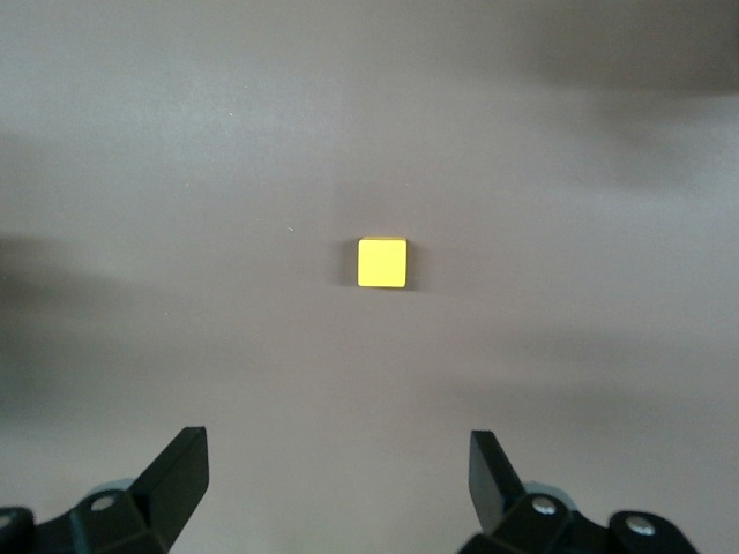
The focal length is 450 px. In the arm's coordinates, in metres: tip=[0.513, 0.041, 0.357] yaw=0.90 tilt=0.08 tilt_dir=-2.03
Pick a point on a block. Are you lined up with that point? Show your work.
Block: pixel (383, 263)
Spot straight below the gripper: (383, 288)
Gap right in the picture ≈ 0.002 m
Gap up in the picture ≈ 0.035 m
Picture right, in the arm's axes = (cos(yaw), sin(yaw)) = (cos(0.90), sin(0.90)) = (0.622, 0.783)
Picture up, in the arm's axes = (-sin(yaw), cos(yaw)) = (-0.783, 0.622)
Move = gap right · picture right + gap up · picture up = 0.002 · (0.622, 0.783) + 0.035 · (-0.783, 0.622) = (-0.026, 0.023) m
Goal = tip + move = (0.513, 0.041) + (-0.026, 0.023) = (0.487, 0.064) m
Distance to move = √((-0.026)² + 0.023²) = 0.035 m
Lined up (within 0.02 m)? 0.035 ≥ 0.02, so no
